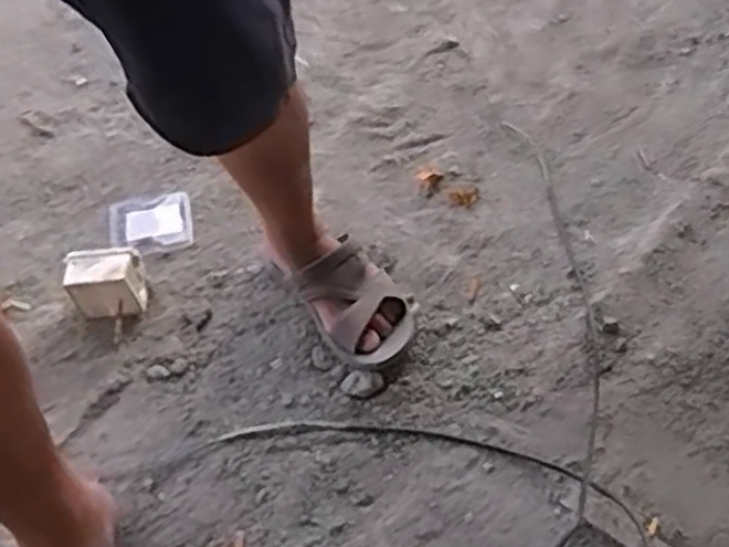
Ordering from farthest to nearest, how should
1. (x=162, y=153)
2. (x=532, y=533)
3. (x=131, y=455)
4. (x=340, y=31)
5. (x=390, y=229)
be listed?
(x=340, y=31) → (x=162, y=153) → (x=390, y=229) → (x=131, y=455) → (x=532, y=533)

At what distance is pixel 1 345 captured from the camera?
0.713 meters

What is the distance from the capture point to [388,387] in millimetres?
956

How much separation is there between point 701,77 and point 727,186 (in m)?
0.266

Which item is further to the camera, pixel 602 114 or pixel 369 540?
pixel 602 114

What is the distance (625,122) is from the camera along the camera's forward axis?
1.187m

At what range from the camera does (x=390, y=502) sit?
880mm

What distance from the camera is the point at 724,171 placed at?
3.539 feet

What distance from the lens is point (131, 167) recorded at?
1.221 m

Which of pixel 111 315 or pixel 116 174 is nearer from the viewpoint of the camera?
pixel 111 315

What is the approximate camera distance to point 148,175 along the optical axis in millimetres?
1205

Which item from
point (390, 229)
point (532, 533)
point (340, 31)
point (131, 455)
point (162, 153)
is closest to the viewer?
point (532, 533)

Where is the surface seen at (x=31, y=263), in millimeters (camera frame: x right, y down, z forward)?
(-415, -17, 1118)

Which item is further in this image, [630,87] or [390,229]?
[630,87]

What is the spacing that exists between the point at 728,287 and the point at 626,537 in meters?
0.361

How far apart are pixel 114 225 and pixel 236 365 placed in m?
0.282

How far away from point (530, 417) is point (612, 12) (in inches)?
32.50

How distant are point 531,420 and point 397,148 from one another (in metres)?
0.487

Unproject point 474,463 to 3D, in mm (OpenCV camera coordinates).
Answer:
(125, 208, 885)

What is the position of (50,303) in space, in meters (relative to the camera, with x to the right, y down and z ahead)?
(-0.380, 0.034, 1.086)

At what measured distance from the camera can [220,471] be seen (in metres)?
0.946

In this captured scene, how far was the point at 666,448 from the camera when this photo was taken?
0.862m

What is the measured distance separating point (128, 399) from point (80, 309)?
13.2 centimetres
